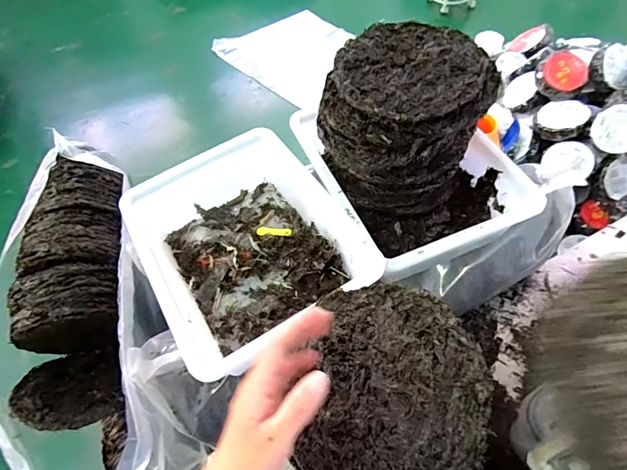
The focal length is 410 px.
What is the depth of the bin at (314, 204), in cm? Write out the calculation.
Edges: (178, 351), (380, 251)
Actual span ≈ 36.0 cm
Apparent span = √((380 − 178)² + (351 − 251)²) = 225 px
Distance = focal length × actual span ÷ apparent span = 410 × 36.0 ÷ 225 = 65.6 cm
